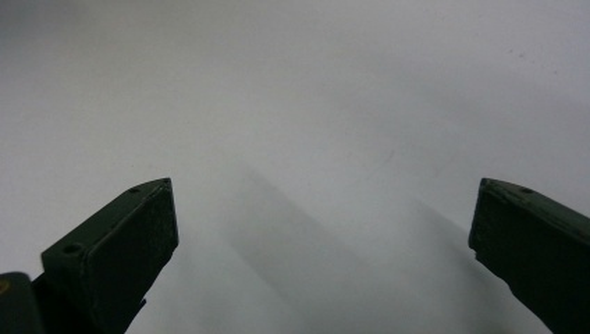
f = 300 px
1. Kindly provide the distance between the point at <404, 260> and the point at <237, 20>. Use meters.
0.157 meters
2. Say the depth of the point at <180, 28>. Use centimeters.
The camera is 18.0 centimeters from the point at <180, 28>.
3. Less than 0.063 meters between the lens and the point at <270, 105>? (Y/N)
N
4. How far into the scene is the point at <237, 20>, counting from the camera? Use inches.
7.0 inches or so.
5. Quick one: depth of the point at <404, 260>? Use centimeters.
10.7 centimeters.
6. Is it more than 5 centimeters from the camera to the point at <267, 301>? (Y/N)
Y
